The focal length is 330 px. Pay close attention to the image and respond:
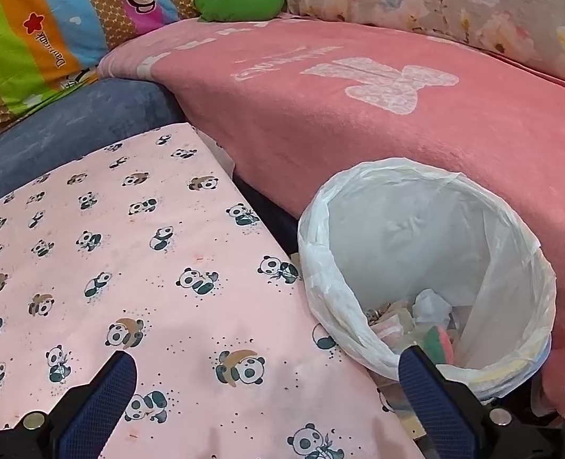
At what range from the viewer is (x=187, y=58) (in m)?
0.671

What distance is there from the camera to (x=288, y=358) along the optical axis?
0.218 meters

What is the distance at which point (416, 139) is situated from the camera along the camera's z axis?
0.367 metres

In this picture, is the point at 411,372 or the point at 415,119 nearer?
the point at 411,372

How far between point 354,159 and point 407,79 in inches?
8.75

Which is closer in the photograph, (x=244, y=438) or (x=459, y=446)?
(x=459, y=446)

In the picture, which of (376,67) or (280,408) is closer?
(280,408)

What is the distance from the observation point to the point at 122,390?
3.43 inches

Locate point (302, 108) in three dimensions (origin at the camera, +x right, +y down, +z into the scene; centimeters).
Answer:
(3.0, -17.9, 45.9)

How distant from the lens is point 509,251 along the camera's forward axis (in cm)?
29.3

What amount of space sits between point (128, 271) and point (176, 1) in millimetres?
1189

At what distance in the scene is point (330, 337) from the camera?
228 mm

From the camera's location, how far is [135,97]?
2.347ft

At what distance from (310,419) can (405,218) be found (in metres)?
0.280

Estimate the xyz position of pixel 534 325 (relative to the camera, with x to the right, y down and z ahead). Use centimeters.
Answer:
(22.4, 7.8, 21.4)

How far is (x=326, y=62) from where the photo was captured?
1.865 feet

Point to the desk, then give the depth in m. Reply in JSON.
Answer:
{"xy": [63, 314], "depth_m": 0.249}

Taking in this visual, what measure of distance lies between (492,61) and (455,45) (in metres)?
0.126
